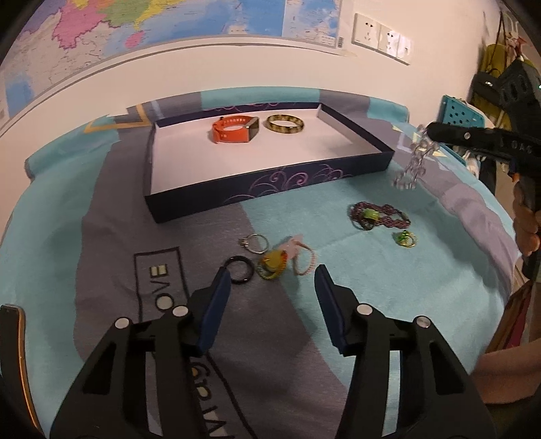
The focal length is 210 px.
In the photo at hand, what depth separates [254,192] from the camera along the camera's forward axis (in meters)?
0.190

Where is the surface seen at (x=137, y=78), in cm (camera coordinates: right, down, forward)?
(-24.1, -25.0, 25.0)

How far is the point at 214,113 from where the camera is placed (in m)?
0.286

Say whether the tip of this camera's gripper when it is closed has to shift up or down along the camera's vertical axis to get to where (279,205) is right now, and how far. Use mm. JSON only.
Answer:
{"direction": "up", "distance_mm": 47}

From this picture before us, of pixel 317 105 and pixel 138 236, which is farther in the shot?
pixel 317 105

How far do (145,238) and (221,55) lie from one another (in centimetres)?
34.4

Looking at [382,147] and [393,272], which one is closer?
[393,272]

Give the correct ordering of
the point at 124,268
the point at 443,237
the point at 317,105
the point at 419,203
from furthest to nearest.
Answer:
the point at 317,105 → the point at 419,203 → the point at 443,237 → the point at 124,268

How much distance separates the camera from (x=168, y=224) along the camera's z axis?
0.165 meters

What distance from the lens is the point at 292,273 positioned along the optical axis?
146 mm

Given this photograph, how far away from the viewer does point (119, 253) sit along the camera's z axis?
5.41 inches

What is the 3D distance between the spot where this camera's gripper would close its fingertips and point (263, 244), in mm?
35

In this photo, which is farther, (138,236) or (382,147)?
(382,147)

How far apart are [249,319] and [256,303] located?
0.012 metres

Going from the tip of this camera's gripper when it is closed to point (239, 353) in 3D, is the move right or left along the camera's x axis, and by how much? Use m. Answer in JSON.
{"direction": "left", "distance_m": 0.019}

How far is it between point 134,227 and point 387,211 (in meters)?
0.251

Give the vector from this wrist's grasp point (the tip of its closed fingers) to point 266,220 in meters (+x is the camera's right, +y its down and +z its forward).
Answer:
(-0.004, -0.033, 0.049)

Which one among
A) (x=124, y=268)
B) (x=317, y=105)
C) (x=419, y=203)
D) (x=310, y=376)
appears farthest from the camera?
(x=317, y=105)

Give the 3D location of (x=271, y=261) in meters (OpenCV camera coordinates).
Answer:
(0.000, 0.030, 0.141)

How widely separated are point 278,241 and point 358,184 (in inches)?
5.04

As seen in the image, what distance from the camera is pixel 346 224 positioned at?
0.183 meters

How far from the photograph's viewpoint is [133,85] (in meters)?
0.256

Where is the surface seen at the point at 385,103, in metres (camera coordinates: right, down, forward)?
(0.334, -0.336, 0.475)

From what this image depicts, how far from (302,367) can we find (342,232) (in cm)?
11.7

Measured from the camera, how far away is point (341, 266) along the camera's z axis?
153 millimetres

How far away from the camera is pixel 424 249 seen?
16.8 centimetres

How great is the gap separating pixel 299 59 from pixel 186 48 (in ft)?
0.752
